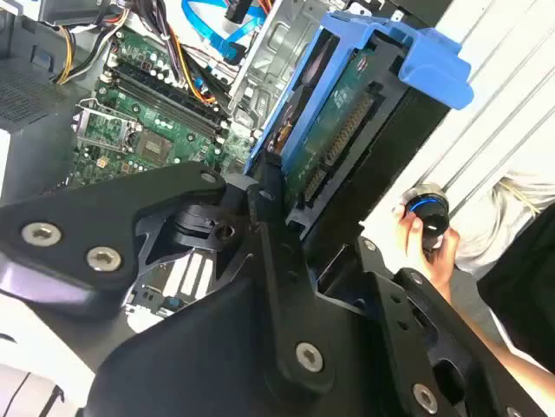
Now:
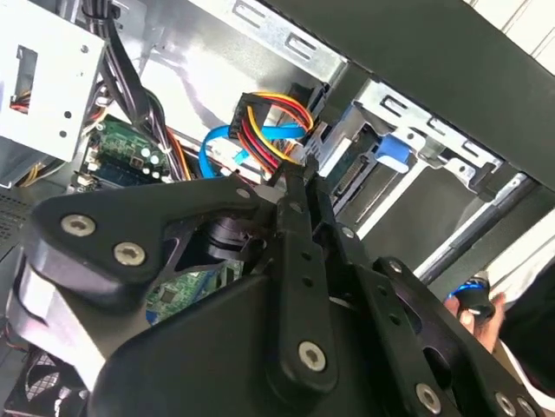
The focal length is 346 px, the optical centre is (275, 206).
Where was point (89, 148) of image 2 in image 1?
[110, 53]
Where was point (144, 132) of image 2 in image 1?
[151, 24]
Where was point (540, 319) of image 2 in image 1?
[520, 277]
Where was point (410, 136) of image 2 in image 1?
out of view
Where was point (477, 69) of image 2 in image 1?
out of view
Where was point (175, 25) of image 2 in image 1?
out of view
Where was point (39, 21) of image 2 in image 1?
out of view
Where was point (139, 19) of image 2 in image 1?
out of view
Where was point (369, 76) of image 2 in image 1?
out of view
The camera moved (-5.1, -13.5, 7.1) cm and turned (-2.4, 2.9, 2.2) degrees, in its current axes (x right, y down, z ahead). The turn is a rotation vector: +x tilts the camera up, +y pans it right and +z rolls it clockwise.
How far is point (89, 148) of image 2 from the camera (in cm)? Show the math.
Match in image 1: (110, 53)
Lens distortion: small
With the camera's turn undone = (110, 53) rotated by (2.4, -2.9, -2.2) degrees = (78, 38)
Parallax in y = 38 - 148 = -110 px
Pixels from centre = 38 - 206 = -168 px
Depth = (focal length · move down - pixels from centre · move ahead) / parallax = (346 · (-13.5) - (-168) · 7.1) / (-110) = (-4671 - (-1192.8)) / (-110) = -3478.2 / (-110) = 31.6 cm
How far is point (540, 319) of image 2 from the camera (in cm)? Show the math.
Match in image 1: (520, 277)
Lens distortion: small
With the camera's turn undone = (520, 277) rotated by (2.4, -2.9, -2.2) degrees = (495, 251)
Parallax in y = 251 - 319 = -68 px
Pixels from centre = 251 - 206 = 45 px
Depth = (focal length · move down - pixels from centre · move ahead) / parallax = (346 · (-13.5) - 45 · 7.1) / (-68) = (-4671 - 319.5) / (-68) = -4990.5 / (-68) = 73.4 cm
